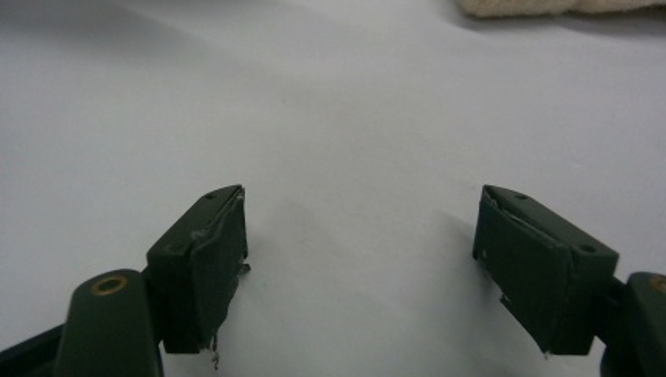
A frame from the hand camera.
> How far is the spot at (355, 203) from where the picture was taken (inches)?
4.9 in
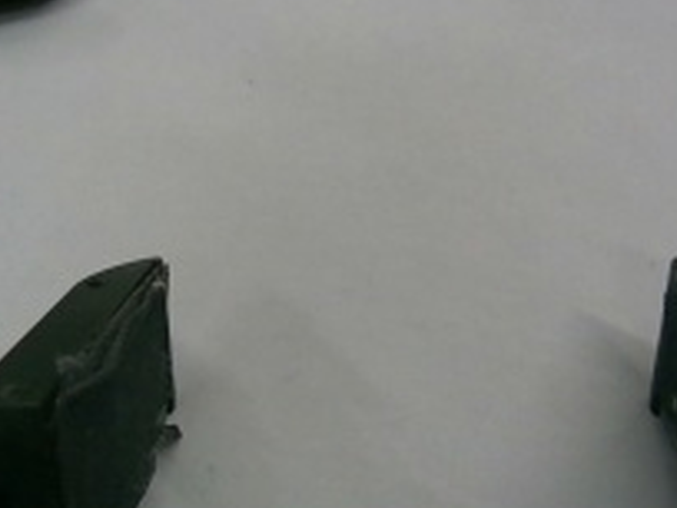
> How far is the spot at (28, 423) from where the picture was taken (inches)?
2.5 in
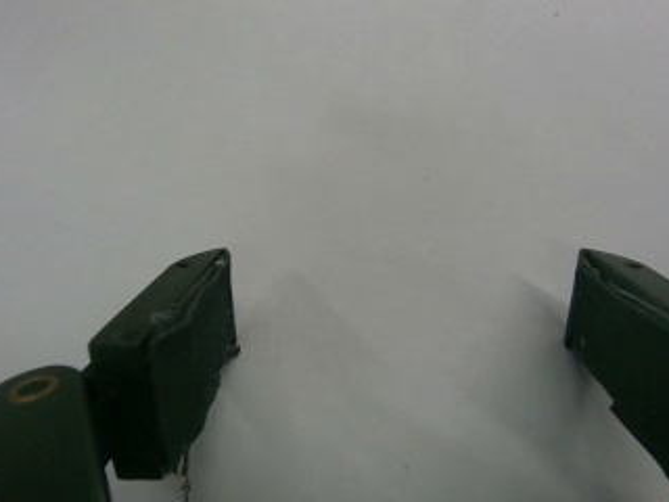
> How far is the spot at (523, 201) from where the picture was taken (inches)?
4.8 in
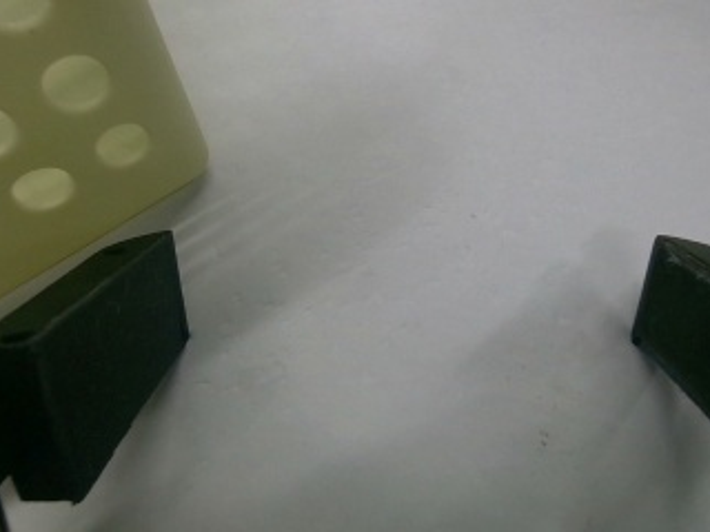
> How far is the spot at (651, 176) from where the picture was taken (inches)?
4.4 in
